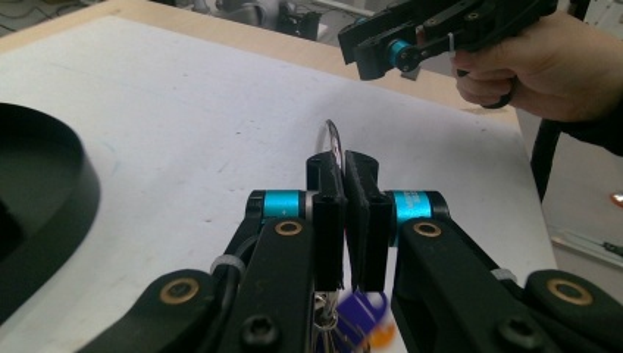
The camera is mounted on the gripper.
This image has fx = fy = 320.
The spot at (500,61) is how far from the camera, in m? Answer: 0.210 m
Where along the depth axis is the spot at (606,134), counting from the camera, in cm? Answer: 23.8 cm
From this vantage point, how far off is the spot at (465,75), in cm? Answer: 24.2 cm
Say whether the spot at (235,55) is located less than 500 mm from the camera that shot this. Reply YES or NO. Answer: YES
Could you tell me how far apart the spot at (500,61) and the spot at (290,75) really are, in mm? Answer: 200 mm
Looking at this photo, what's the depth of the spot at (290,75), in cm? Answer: 34.0 cm
